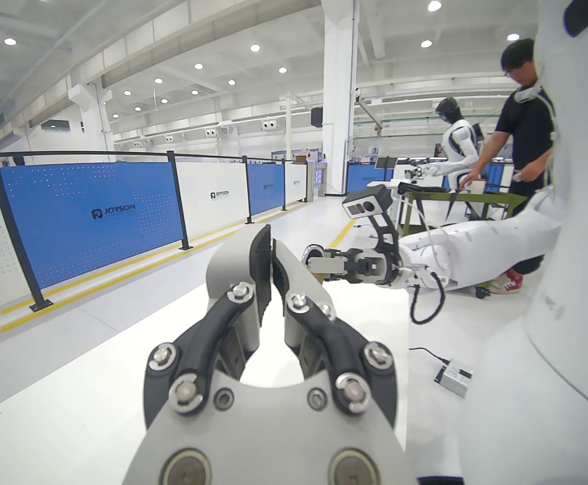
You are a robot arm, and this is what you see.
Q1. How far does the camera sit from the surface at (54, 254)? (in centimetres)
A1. about 162.3 centimetres

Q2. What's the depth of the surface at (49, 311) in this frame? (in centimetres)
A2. about 148.1 centimetres

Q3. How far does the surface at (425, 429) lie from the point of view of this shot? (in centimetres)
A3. about 80.8 centimetres

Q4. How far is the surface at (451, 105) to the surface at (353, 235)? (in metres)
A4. about 1.860 metres

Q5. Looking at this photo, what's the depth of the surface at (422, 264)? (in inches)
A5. about 13.6 inches

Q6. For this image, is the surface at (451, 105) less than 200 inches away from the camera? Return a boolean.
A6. true

